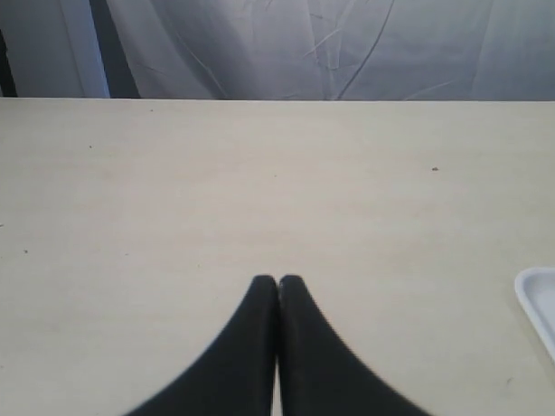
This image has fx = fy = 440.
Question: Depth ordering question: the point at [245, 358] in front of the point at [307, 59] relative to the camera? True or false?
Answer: True

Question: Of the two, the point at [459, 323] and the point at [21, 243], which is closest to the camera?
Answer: Should be the point at [459, 323].

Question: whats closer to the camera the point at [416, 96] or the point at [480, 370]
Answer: The point at [480, 370].

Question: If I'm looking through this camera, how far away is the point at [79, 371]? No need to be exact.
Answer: Close to 29 cm.

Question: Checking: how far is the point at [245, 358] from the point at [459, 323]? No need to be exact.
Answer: Looks like 29 cm.

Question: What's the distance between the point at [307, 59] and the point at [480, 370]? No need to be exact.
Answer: Roughly 60 cm in a straight line.

